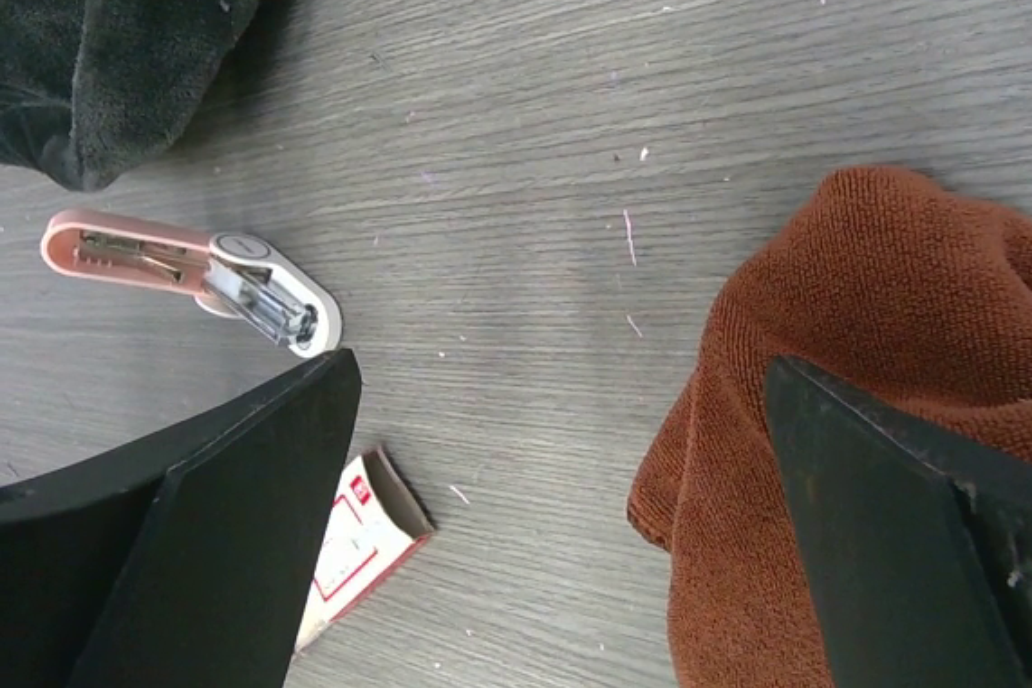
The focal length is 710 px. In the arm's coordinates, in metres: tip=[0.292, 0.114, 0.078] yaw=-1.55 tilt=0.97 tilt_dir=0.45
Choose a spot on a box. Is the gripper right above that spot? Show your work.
Box: pixel (380, 524)
Spot straight below the gripper: (681, 341)
Gap right in the picture ≈ -0.113 m
Gap up in the picture ≈ -0.072 m
Picture right, in the arm's axes = (cos(yaw), sin(yaw)) = (cos(-1.55), sin(-1.55)) = (0.021, -1.000)
Picture up, in the arm's axes = (-sin(yaw), cos(yaw)) = (1.000, 0.021)
Move = gap right × picture right + gap up × picture up = -0.113 × (0.021, -1.000) + (-0.072) × (1.000, 0.021) = (-0.074, 0.111) m
Goal = tip + move = (0.292, 0.114) + (-0.074, 0.111) = (0.218, 0.225) m
Distance to move = √((-0.074)² + 0.111²) = 0.133 m
Lined up (within 0.02 m)? 0.133 ≥ 0.02, so no
